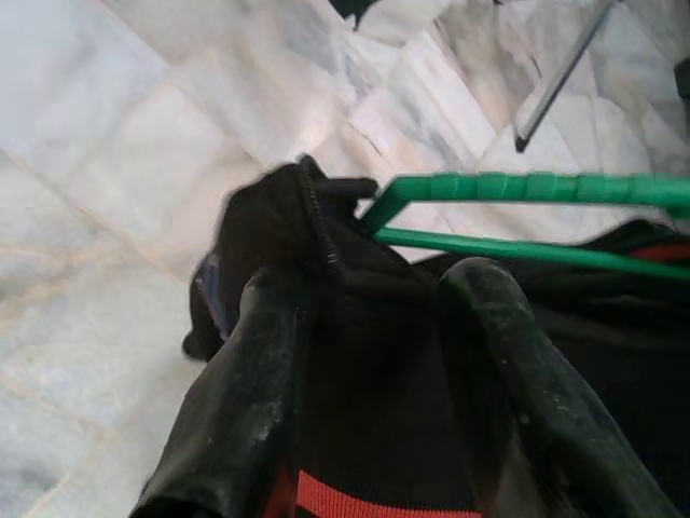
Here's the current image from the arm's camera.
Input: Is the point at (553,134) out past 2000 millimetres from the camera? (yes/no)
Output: No.
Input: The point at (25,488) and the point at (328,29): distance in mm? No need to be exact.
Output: 899
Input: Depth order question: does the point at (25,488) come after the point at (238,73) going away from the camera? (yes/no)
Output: No.
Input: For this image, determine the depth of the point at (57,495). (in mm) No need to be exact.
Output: 534
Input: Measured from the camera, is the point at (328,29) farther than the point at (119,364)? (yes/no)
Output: Yes.
